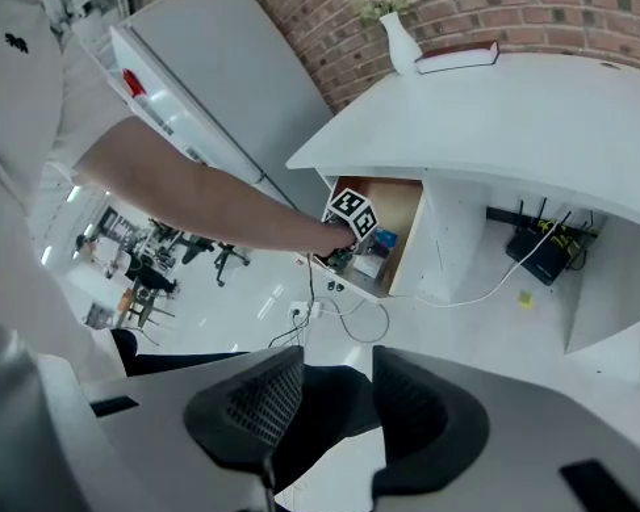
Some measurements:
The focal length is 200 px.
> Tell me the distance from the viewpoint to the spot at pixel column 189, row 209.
Its depth is about 9.3in.
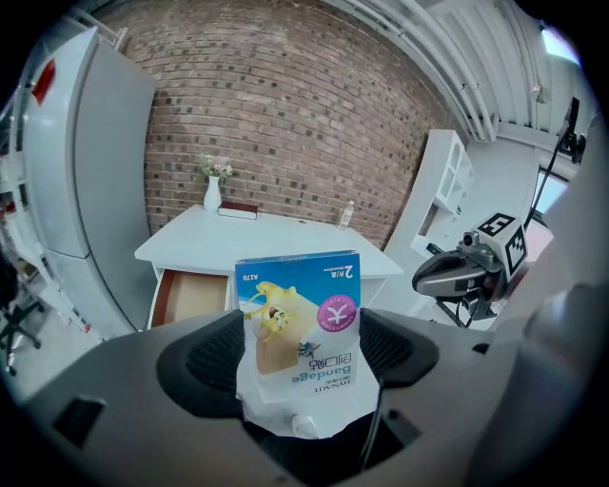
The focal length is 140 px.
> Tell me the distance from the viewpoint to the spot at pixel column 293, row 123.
Its depth is about 31.1in.
